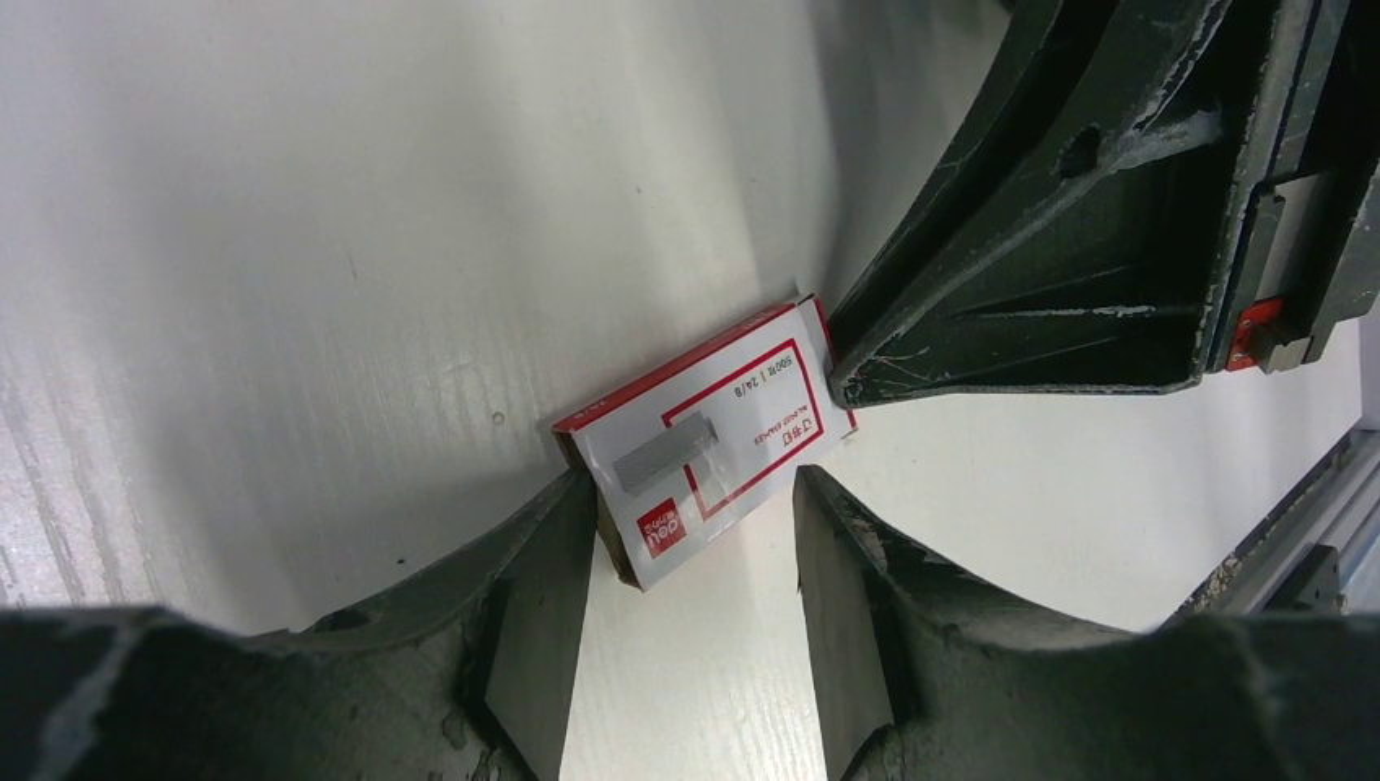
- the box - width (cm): 4
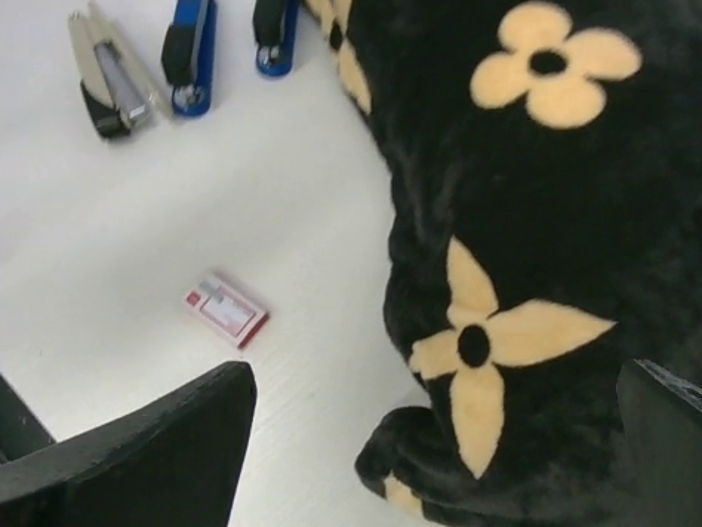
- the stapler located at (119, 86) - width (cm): 6
